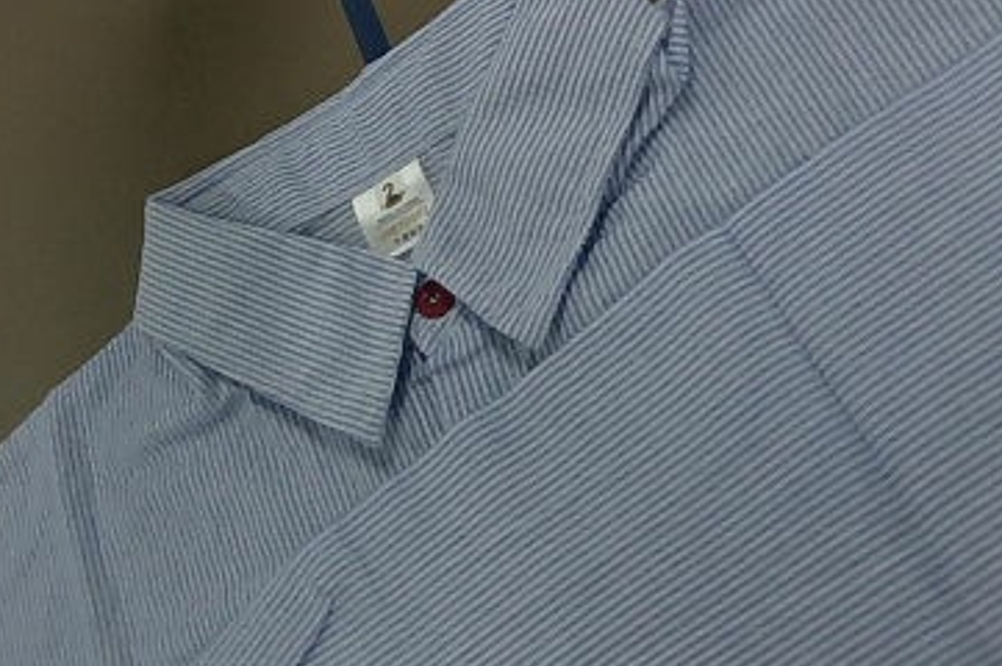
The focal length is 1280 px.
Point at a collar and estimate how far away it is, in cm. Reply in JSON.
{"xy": [556, 65], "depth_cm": 36.7}
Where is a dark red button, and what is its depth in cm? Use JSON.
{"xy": [431, 298], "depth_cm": 37.6}
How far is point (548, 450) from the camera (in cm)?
34.9
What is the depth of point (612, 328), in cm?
34.8
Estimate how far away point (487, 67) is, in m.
0.388
